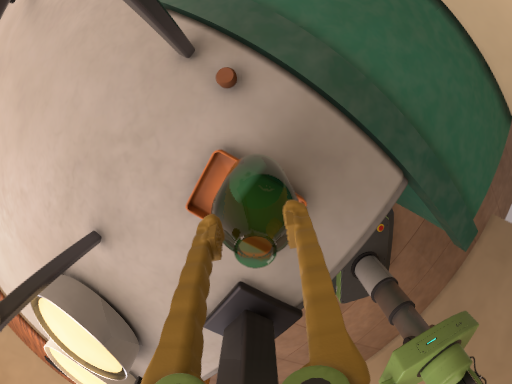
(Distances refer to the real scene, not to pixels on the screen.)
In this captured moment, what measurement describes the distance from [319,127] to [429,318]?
2560 mm

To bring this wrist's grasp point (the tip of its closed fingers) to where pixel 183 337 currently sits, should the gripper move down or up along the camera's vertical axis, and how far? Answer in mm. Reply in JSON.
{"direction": "down", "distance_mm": 25}

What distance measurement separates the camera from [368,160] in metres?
0.365

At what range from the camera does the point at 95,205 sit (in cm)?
38.8

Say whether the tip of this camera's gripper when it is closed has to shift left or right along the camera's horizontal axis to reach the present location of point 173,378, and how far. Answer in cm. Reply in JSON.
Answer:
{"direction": "left", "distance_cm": 2.1}

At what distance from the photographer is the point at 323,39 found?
33.3 centimetres

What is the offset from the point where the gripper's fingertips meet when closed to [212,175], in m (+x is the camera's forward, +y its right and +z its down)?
(0.197, -0.074, -0.054)

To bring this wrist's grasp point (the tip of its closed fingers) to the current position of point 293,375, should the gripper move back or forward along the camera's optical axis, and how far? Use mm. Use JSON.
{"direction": "back", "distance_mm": 132}

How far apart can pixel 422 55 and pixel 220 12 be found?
0.465 metres

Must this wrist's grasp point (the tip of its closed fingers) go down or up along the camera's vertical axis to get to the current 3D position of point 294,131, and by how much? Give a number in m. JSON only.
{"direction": "up", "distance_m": 0.129}

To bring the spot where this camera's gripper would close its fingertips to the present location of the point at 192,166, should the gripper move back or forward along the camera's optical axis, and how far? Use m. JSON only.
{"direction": "forward", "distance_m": 0.197}

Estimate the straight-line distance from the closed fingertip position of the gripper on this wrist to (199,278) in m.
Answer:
0.081

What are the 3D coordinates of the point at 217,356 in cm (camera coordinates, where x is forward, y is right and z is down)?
(51.1, -11.8, 50.2)

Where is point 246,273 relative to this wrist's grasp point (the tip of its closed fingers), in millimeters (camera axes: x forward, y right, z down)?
(253, -18, 145)

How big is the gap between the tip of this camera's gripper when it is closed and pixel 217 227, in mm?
31

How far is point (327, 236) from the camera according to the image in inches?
15.89

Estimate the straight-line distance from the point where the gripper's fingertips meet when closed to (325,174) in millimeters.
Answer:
245

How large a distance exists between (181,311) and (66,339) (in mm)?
845

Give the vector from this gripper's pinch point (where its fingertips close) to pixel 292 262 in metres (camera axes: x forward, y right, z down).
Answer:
(0.246, 0.077, 0.120)

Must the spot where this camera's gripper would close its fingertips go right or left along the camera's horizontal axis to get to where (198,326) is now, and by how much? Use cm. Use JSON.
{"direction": "left", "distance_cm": 2.1}
